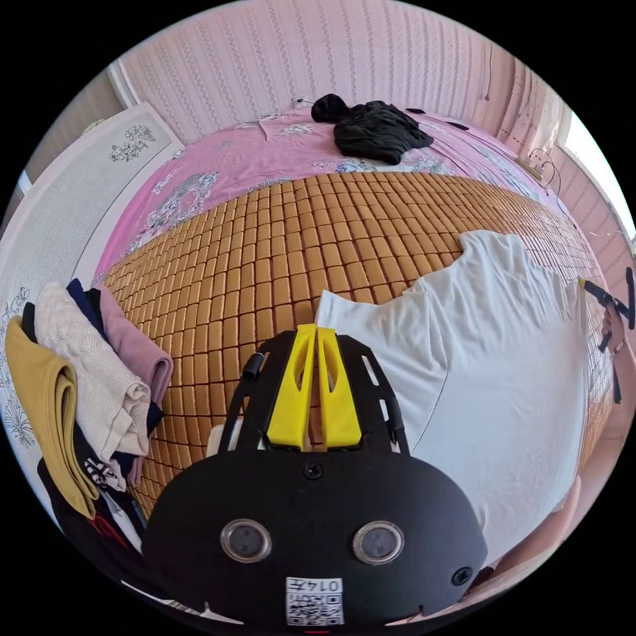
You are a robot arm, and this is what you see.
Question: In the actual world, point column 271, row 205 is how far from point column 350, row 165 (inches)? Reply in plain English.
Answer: About 8.1 inches.

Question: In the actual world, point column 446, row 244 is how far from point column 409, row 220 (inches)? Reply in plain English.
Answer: About 2.7 inches.

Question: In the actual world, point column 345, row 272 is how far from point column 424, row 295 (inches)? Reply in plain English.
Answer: About 3.9 inches.

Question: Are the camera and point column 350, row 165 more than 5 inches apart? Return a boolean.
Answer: True

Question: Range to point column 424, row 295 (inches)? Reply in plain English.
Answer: It's 7.6 inches away.

